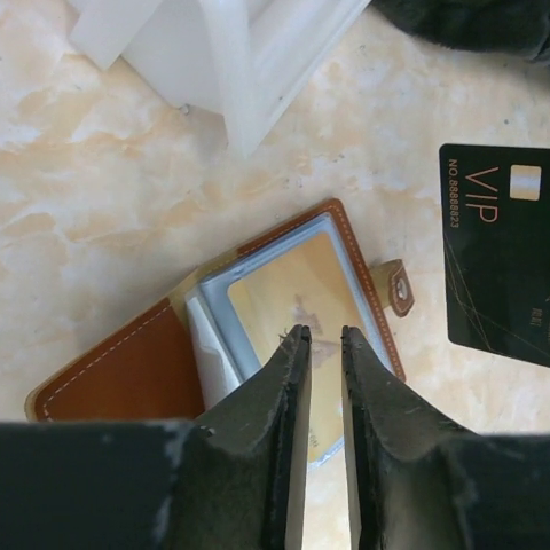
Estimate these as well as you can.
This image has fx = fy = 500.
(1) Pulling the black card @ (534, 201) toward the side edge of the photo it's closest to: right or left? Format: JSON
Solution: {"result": "right"}
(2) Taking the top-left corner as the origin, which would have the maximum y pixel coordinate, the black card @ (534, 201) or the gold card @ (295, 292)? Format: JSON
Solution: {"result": "the gold card"}
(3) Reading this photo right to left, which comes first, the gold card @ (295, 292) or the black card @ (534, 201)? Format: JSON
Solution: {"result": "the black card"}
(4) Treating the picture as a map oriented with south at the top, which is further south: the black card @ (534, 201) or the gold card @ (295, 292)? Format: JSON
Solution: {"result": "the black card"}
